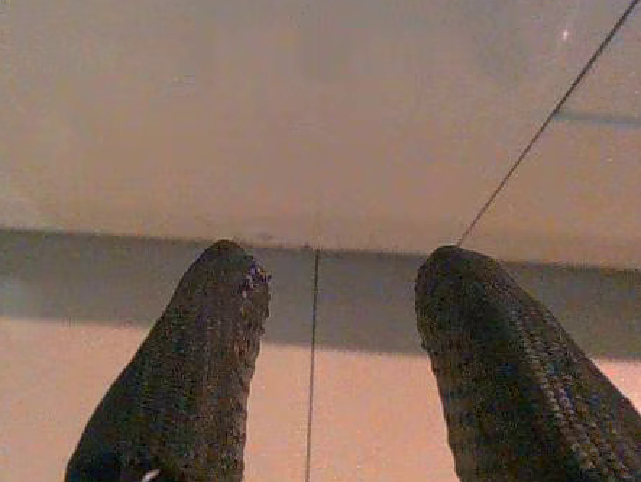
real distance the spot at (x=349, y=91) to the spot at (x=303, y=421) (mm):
418
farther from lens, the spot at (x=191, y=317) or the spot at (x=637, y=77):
spot at (x=637, y=77)
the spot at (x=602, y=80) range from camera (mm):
421
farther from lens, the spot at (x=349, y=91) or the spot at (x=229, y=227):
spot at (x=229, y=227)
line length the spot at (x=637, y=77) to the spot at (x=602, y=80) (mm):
22
